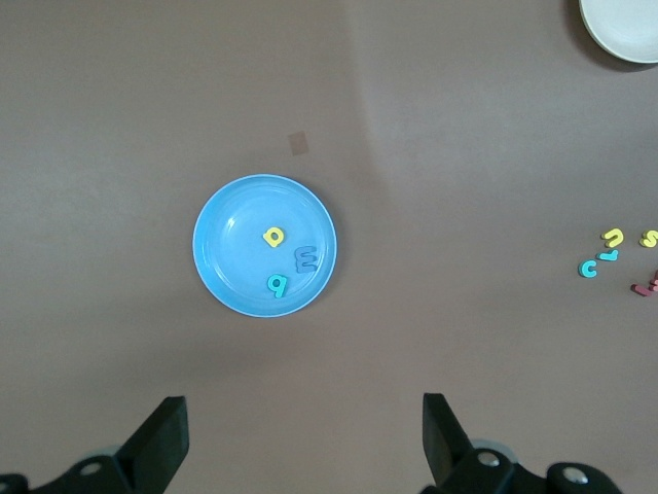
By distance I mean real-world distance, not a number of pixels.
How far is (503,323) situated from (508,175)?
0.713 ft

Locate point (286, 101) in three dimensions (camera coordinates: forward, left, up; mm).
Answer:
(550, 64, 208)

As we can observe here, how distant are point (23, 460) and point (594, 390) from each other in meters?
0.879

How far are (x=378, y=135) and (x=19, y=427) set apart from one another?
2.260 feet

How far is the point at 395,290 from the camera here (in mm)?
583

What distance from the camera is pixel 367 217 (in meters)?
0.571

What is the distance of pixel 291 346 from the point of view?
23.23 inches

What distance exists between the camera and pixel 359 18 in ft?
1.767

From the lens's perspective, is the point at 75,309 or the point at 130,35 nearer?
the point at 130,35

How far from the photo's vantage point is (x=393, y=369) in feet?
1.957

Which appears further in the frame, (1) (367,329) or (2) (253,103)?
(1) (367,329)

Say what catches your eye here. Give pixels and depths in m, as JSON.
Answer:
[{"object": "blue plate", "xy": [265, 246], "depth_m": 0.568}]

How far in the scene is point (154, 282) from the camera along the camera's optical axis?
576 millimetres

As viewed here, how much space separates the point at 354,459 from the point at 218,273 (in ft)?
1.157

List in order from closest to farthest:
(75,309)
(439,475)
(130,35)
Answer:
(439,475) → (130,35) → (75,309)

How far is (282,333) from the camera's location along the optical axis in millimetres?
588

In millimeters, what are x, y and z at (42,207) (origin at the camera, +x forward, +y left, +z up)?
(561, 412, 63)

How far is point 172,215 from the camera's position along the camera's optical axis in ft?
1.857
